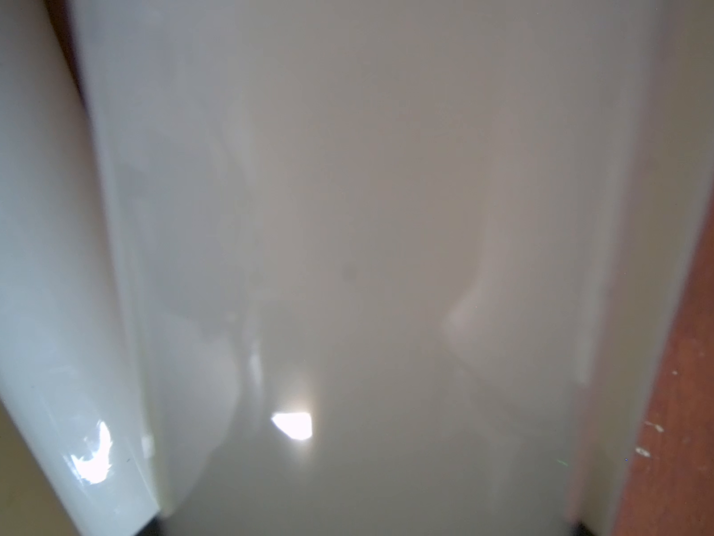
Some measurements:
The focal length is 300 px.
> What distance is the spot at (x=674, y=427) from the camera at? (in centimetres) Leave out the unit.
12.0
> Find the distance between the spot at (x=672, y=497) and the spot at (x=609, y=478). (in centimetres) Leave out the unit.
2.3
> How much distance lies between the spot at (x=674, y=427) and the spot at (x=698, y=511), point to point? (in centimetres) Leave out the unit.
3.9
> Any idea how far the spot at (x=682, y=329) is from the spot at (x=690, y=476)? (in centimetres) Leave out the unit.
6.2
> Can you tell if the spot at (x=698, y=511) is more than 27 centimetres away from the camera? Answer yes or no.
no
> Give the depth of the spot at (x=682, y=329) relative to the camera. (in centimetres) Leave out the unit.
11.3
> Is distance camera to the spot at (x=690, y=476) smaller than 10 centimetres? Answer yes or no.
no
